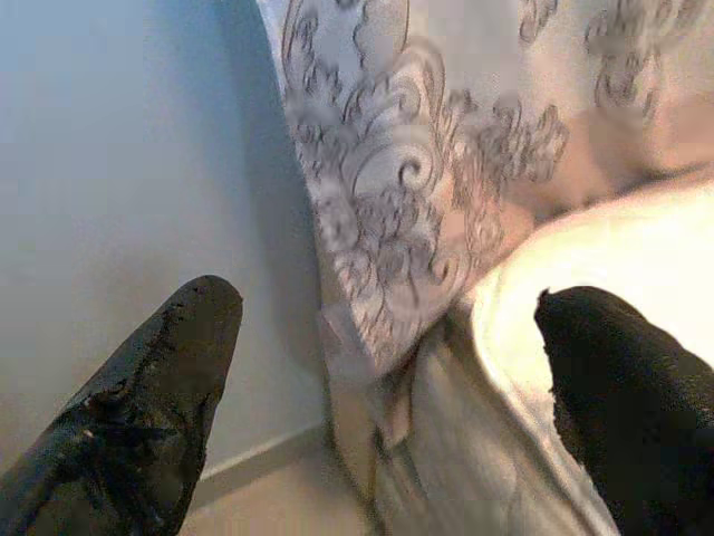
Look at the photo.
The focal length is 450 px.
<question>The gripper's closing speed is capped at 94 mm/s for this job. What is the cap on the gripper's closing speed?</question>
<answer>94 mm/s</answer>
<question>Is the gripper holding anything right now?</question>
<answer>No, its two fingers are open with nothing between their tips.</answer>
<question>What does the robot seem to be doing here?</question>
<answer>Reaching toward some fabric</answer>
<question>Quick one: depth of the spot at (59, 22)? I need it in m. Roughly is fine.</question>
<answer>approx. 0.33 m</answer>
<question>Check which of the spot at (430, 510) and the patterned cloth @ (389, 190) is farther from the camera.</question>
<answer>the spot at (430, 510)</answer>
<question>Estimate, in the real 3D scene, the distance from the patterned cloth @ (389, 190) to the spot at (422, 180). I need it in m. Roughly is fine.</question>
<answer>approx. 0.02 m</answer>
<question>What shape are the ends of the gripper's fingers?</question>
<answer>They narrow toward rounded tips.</answer>
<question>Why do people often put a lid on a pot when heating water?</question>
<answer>The lid keeps heat in, so the water boils sooner.</answer>
